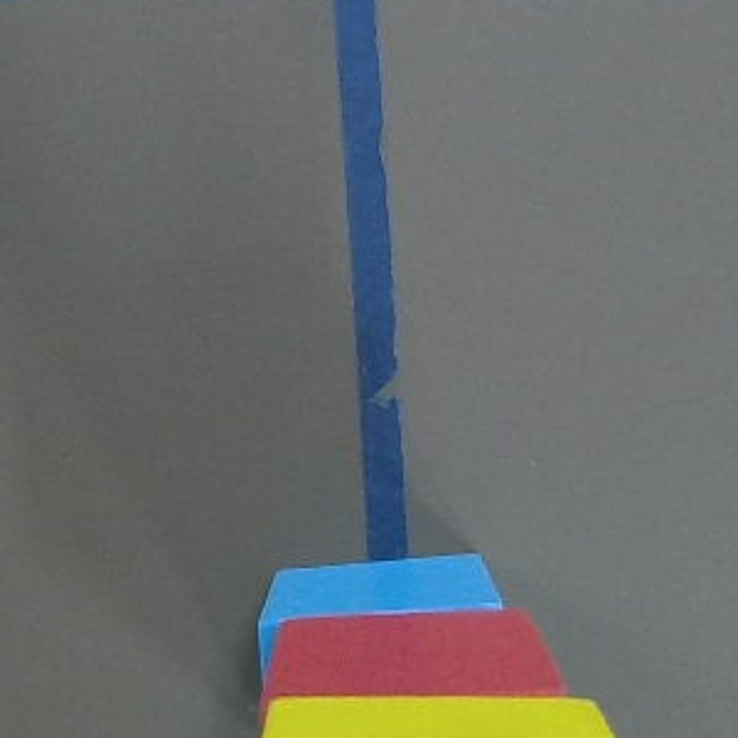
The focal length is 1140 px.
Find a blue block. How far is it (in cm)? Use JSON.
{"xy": [419, 584], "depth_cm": 25.2}
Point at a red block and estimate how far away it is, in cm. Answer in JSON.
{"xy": [453, 653], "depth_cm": 20.7}
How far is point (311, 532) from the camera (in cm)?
27.9
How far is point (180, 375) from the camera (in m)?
0.276
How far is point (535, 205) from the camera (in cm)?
27.3
